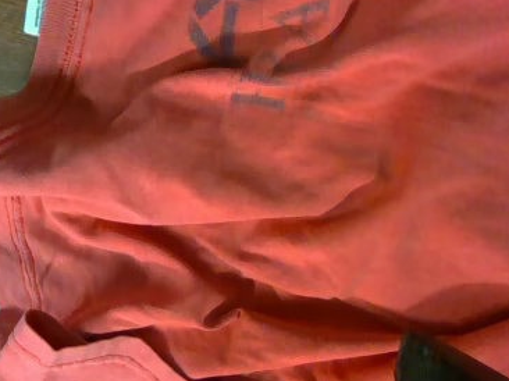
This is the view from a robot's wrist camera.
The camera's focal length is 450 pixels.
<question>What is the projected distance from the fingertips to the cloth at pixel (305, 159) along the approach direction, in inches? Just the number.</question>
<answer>4.3</answer>
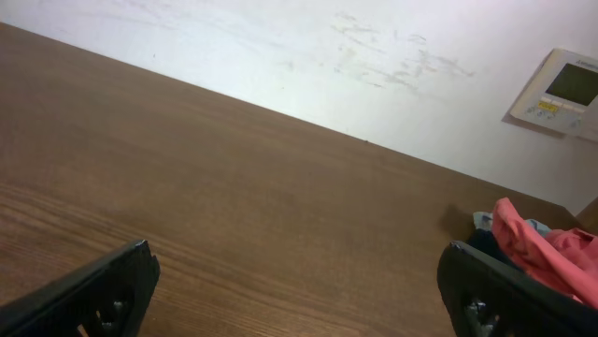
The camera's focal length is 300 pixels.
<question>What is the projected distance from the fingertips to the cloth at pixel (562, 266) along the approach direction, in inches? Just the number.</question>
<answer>6.5</answer>
